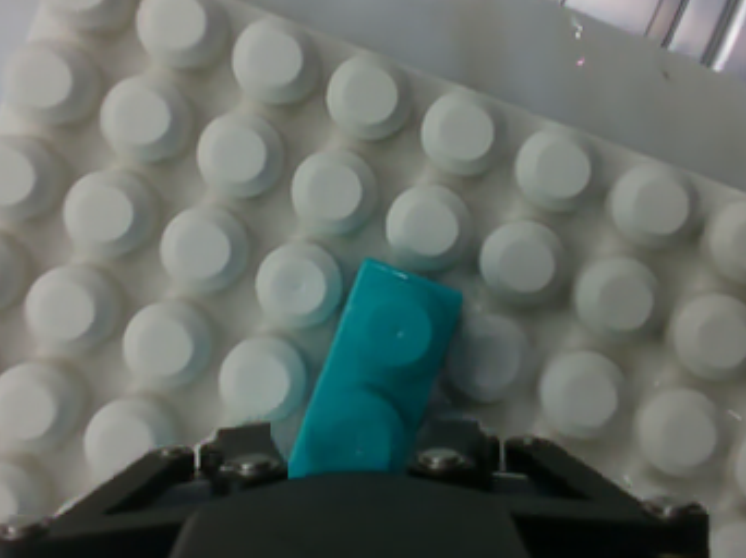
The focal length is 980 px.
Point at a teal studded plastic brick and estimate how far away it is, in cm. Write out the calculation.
Pixel: (398, 323)
Edge pixels: (325, 365), (426, 402)
Span in the image = sqrt((426 - 325)^2 + (402 - 365)^2) = 108 px
Real span ≈ 3.1 cm
Distance from the camera = focal length * real span / span in the image = 980 * 3.1 / 108 = 28.1 cm
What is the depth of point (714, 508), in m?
0.313
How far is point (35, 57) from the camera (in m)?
0.308
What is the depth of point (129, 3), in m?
0.314
